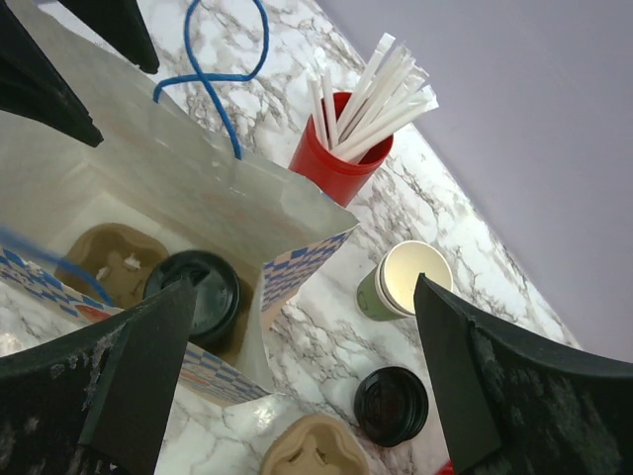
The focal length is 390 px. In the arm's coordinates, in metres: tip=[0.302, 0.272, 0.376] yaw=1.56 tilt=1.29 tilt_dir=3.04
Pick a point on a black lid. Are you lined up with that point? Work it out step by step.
Black lid: at (210, 272)
Spot straight below the gripper: (225, 370)
Offset right in the picture ~ -0.032 m
Offset up in the picture ~ 0.076 m
Picture right, in the arm's axes = (cos(yaw), sin(yaw)) = (cos(1.56), sin(1.56)) = (0.011, 1.000)
Picture up, in the arm's axes = (-sin(yaw), cos(yaw)) = (-1.000, 0.011)
Move = offset right * picture right + offset up * picture up = -0.032 * (0.011, 1.000) + 0.076 * (-1.000, 0.011) = (-0.076, -0.031) m
Target = tip + move = (0.302, 0.272) + (-0.076, -0.031) = (0.226, 0.241) m
Length of the move = sqrt((-0.076)**2 + (-0.031)**2) = 0.082 m
Lined up (within 0.02 m)? 0.082 >= 0.02, so no
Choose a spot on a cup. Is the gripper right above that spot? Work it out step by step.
Cup: at (386, 292)
Spot straight below the gripper: (225, 370)
Offset right in the picture ~ 0.159 m
Offset up in the picture ~ 0.076 m
Picture right, in the arm's axes = (cos(yaw), sin(yaw)) = (cos(1.56), sin(1.56)) = (0.011, 1.000)
Picture up, in the arm's axes = (-sin(yaw), cos(yaw)) = (-1.000, 0.011)
Move = offset right * picture right + offset up * picture up = 0.159 * (0.011, 1.000) + 0.076 * (-1.000, 0.011) = (-0.074, 0.160) m
Target = tip + move = (0.302, 0.272) + (-0.074, 0.160) = (0.228, 0.432) m
Length of the move = sqrt((-0.074)**2 + 0.160**2) = 0.176 m
Lined up (within 0.02 m)? 0.176 >= 0.02, so no
